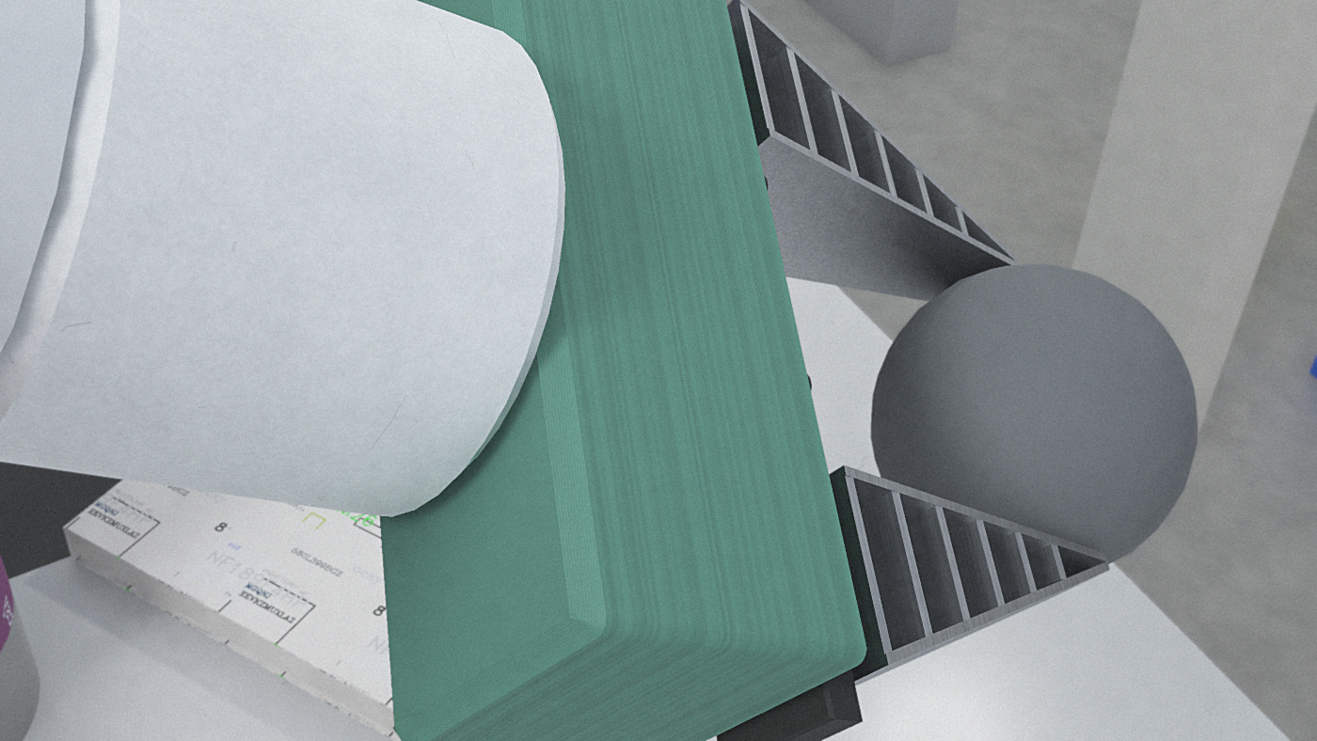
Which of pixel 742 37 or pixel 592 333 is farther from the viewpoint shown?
pixel 742 37

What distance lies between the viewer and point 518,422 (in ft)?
0.63

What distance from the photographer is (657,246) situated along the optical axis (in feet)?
0.69

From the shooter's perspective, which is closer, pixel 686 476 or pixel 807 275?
pixel 686 476

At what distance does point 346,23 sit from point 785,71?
102 mm

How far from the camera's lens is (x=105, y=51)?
6.23 inches

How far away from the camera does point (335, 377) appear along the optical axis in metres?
0.18

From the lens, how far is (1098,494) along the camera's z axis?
0.26 metres

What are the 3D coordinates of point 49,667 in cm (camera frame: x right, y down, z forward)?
(-20.6, 10.0, 54.2)

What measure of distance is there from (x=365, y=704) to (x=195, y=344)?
379 mm

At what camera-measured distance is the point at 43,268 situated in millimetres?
158

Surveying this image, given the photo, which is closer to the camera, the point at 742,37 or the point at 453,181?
the point at 453,181

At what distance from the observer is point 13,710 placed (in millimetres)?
510

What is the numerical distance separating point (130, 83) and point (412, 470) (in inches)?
2.25

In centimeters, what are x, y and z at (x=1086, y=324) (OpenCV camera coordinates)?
(7.0, -0.8, 26.4)

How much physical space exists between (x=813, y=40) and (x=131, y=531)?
7.427 feet

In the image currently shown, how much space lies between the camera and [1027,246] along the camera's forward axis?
227.5 centimetres
